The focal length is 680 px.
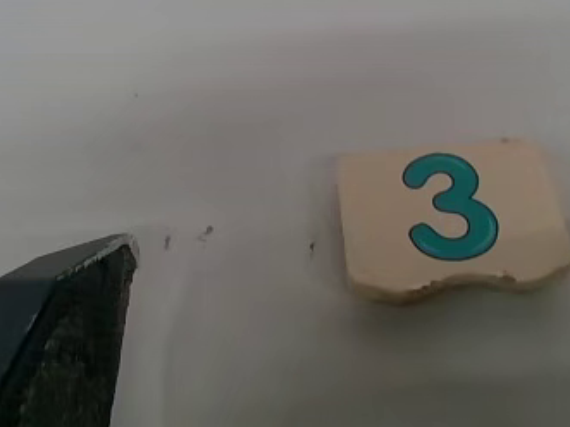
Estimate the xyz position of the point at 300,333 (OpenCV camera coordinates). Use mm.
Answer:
(3, 19, 108)

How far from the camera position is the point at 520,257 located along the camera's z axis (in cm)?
10.9

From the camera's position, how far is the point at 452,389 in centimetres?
10.2

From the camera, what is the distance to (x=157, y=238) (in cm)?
12.0

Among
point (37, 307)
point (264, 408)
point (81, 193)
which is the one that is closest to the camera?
point (37, 307)

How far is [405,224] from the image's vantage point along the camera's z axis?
0.114 m

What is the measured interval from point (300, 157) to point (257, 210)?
0.013 meters

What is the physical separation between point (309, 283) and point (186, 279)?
0.81 inches

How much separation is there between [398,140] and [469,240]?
0.024 meters

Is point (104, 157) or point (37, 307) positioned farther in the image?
point (104, 157)

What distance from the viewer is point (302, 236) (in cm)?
11.7

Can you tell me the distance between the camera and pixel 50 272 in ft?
0.255

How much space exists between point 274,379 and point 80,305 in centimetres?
3.6

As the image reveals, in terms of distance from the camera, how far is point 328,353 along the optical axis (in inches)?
4.18

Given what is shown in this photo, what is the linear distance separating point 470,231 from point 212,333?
0.045m

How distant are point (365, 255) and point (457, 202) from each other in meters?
0.019

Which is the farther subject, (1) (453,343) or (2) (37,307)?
(1) (453,343)

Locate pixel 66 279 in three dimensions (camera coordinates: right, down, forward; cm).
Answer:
(-2.5, 0.7, 7.7)

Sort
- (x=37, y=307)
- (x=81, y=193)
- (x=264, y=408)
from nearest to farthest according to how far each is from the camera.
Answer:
(x=37, y=307), (x=264, y=408), (x=81, y=193)

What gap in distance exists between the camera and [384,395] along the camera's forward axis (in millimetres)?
102

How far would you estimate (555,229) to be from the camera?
0.111 m

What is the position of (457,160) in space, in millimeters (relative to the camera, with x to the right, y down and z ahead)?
(31, -9, 120)
